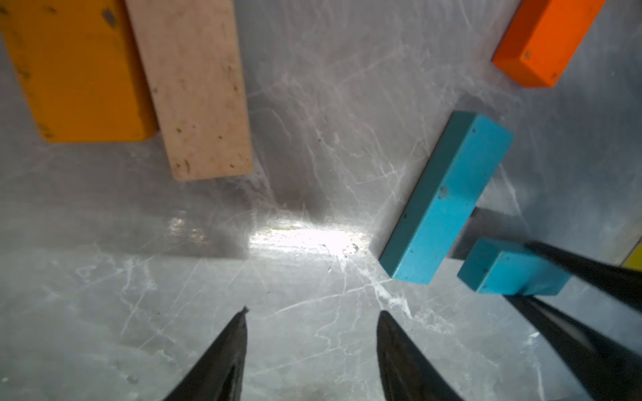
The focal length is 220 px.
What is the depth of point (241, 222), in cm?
10.9
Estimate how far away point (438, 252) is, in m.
0.129
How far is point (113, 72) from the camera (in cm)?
6.8
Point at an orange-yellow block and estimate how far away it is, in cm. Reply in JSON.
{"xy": [70, 42], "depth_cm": 6.3}
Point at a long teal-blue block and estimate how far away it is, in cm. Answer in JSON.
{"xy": [473, 145], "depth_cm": 10.8}
